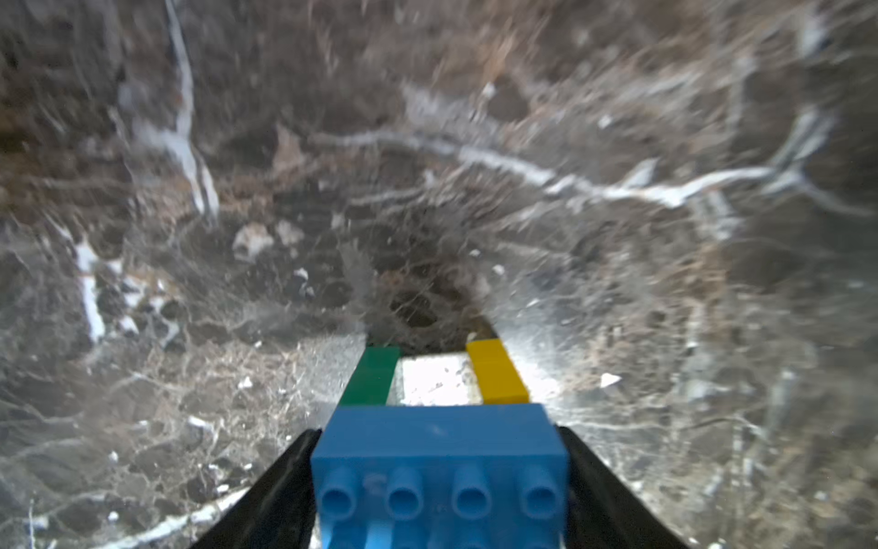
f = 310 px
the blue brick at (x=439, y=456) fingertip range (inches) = 1
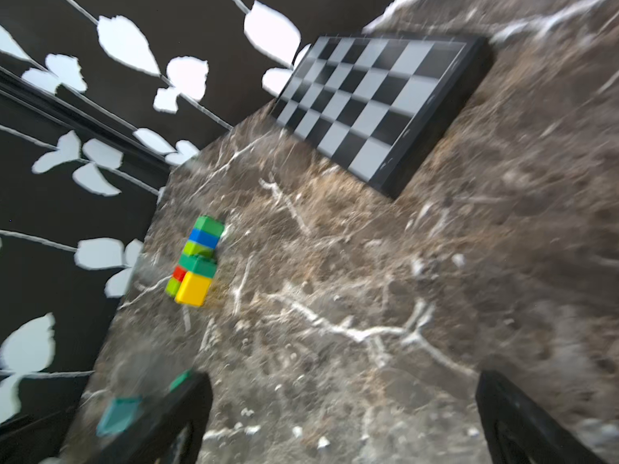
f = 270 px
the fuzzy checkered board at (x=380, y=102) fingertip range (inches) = 9
